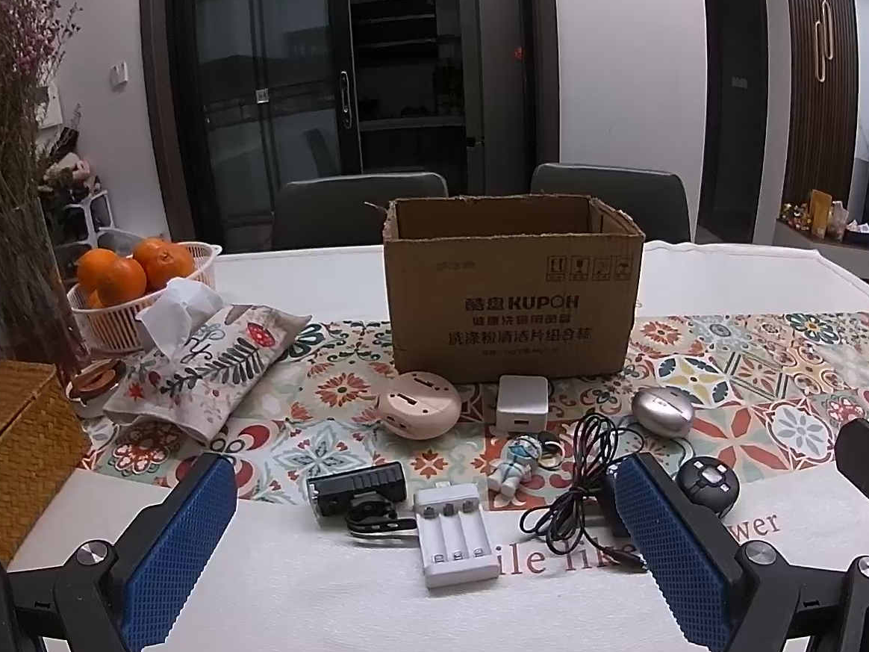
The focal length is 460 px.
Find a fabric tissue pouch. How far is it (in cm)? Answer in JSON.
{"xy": [206, 363], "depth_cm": 39.1}
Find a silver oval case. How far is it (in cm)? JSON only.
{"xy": [663, 410], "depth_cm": 34.3}
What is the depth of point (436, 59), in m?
1.60
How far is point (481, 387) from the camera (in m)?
0.43
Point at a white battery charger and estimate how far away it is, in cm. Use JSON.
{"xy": [455, 535], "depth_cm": 28.3}
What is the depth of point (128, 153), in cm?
150.5
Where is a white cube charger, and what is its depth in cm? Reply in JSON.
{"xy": [521, 404], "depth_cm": 37.6}
